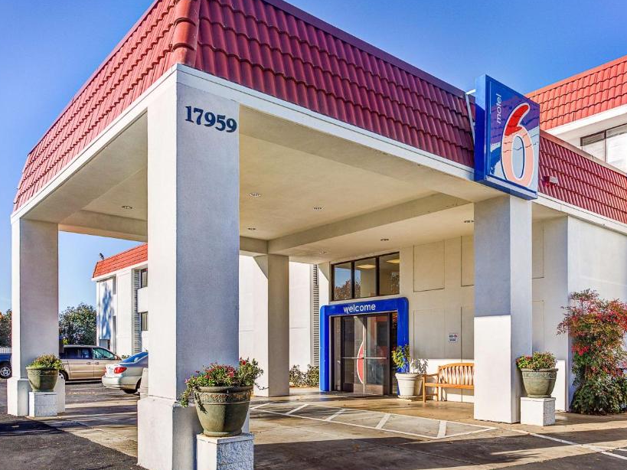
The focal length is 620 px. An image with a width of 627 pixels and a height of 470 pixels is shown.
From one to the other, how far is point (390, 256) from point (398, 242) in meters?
1.53

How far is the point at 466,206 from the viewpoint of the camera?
12107mm

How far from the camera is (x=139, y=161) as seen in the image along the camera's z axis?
30.3ft

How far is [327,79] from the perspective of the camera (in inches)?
328

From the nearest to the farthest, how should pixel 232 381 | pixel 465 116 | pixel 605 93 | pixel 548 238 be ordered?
pixel 232 381, pixel 465 116, pixel 548 238, pixel 605 93

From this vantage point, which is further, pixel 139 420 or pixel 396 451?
pixel 396 451

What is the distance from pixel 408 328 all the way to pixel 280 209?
560 centimetres

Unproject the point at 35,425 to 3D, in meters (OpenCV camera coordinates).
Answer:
(-4.79, 3.28, 10.89)

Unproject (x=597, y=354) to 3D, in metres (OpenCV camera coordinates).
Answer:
(5.62, 2.36, 12.15)

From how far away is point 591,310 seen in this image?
12344 millimetres

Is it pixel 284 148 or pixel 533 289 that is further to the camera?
pixel 533 289

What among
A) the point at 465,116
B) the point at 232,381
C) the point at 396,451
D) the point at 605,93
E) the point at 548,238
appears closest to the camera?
the point at 232,381

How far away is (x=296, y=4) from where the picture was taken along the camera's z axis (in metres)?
8.34

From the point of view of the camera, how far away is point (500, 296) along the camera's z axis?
11.0 m

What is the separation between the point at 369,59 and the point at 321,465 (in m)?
5.65

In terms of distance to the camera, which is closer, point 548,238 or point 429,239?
point 548,238

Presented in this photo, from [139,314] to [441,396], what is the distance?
20718mm

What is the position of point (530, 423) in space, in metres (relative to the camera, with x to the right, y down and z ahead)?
(3.75, 3.26, 10.64)

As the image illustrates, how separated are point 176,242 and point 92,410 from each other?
28.1 feet

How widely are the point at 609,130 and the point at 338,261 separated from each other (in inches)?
329

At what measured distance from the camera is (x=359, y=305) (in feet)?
59.0

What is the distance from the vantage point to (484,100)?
34.5ft

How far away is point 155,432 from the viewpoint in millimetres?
6697
